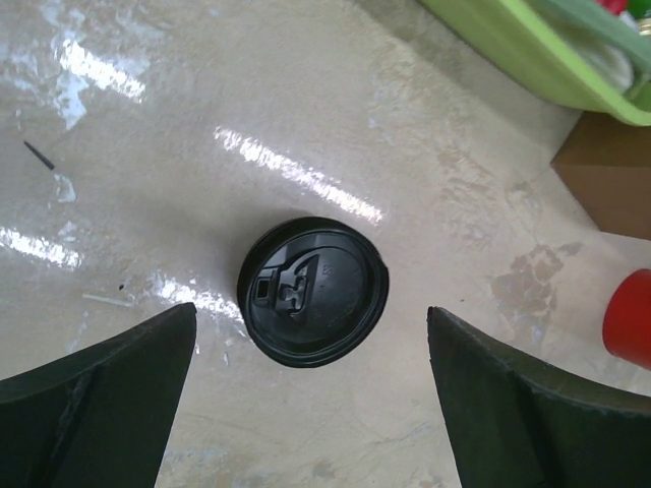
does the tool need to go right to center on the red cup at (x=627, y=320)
yep
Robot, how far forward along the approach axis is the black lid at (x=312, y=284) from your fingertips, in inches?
approximately 2.6 in
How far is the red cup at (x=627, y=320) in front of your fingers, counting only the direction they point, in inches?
approximately 5.2 in
